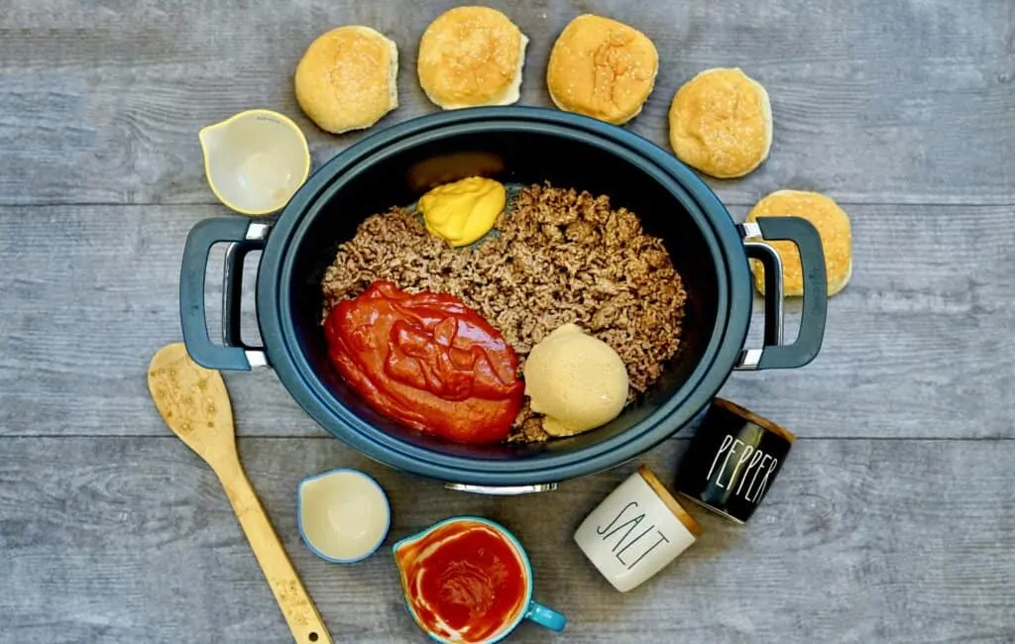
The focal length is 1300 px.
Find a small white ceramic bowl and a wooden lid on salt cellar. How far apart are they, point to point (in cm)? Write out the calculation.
Small white ceramic bowl: at (342, 515), depth ≈ 107.5 cm
Wooden lid on salt cellar: at (669, 500), depth ≈ 101.5 cm
Gap in the image plane ≈ 26.4 cm
Depth gap = 107.5 − 101.5 = 6.0 cm
Distance = √(gap in the image plane² + depth gap²) = √(26.4² + 6.0²) = 27.1 cm
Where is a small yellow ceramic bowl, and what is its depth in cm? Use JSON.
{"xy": [255, 161], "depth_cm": 110.9}
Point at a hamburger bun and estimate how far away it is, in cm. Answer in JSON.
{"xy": [721, 123], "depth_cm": 108.9}
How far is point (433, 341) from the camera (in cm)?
97.4
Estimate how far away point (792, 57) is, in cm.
113.8
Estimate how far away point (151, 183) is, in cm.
111.7
